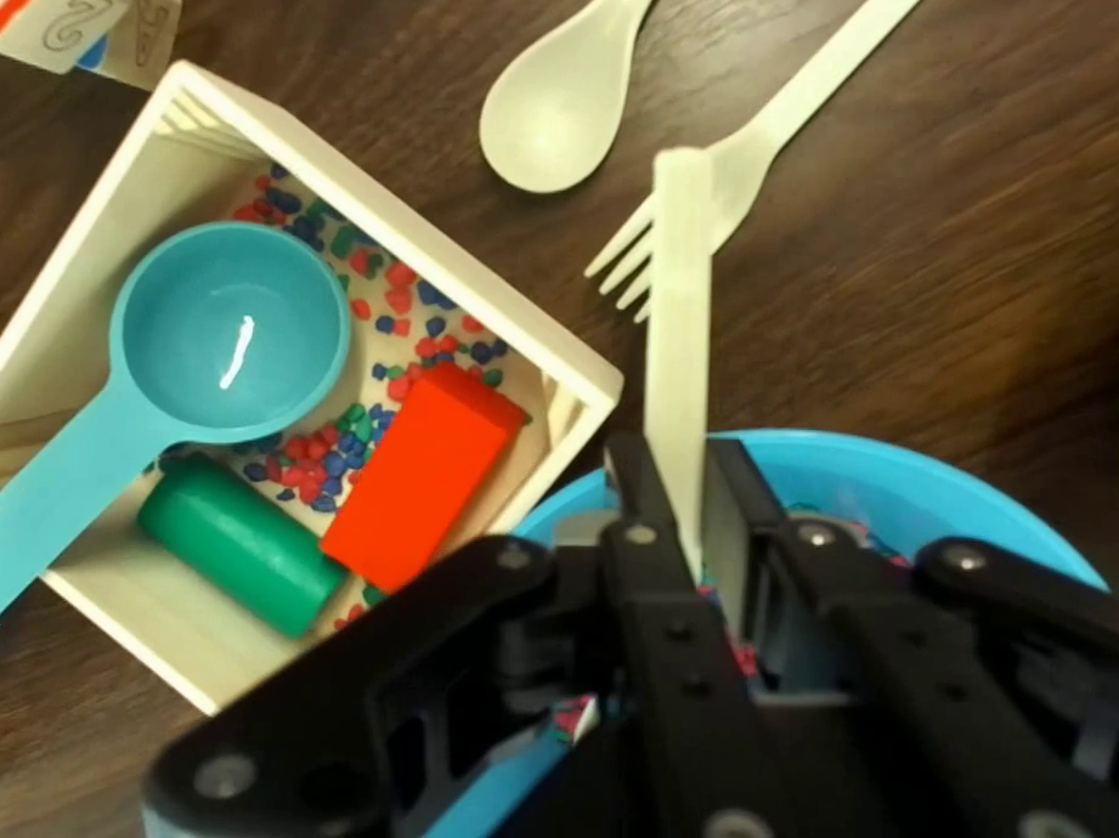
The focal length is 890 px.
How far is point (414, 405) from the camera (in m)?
0.238
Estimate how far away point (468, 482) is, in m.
0.238
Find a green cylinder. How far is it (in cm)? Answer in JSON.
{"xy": [244, 545], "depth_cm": 25.9}
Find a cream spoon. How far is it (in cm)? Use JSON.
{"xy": [682, 281], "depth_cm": 16.4}
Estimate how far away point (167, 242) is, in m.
0.242
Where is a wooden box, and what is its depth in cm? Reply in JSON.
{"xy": [399, 224], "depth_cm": 22.1}
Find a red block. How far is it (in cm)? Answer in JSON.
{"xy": [420, 487], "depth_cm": 24.1}
